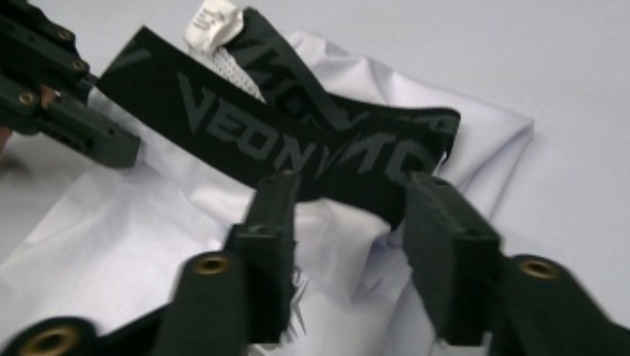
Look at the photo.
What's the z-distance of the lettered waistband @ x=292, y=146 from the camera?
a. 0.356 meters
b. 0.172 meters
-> b
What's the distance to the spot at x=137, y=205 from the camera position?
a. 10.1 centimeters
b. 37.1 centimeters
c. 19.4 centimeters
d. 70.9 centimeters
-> c
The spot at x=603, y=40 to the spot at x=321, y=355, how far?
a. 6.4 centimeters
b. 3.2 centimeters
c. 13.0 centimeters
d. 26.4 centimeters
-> d
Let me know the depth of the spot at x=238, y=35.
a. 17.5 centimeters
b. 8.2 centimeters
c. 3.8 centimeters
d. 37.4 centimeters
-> a
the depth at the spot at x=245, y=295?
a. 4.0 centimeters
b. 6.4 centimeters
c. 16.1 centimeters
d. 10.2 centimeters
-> b
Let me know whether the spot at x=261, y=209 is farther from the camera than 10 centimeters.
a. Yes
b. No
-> b
